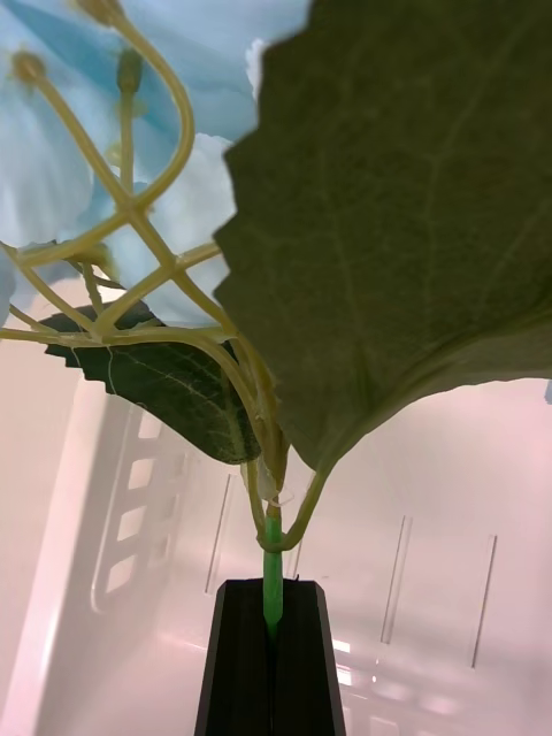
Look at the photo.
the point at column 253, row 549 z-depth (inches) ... 10.6
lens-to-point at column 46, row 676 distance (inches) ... 7.1
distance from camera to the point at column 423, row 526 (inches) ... 10.2
